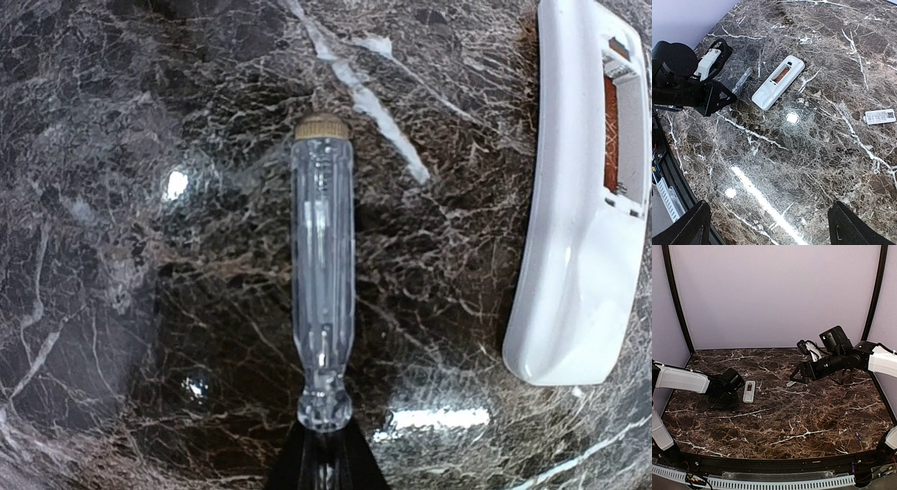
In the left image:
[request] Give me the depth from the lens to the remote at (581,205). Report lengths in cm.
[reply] About 7.6cm from the camera.
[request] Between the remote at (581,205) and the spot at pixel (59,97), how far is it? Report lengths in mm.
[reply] 158mm
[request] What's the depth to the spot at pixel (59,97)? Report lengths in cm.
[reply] Maybe 8.3cm.
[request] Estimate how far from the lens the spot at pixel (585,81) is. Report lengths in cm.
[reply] Roughly 7.5cm from the viewpoint.
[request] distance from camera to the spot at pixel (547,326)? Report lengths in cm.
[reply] Maybe 8.0cm.
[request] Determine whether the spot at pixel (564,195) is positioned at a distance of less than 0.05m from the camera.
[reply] no
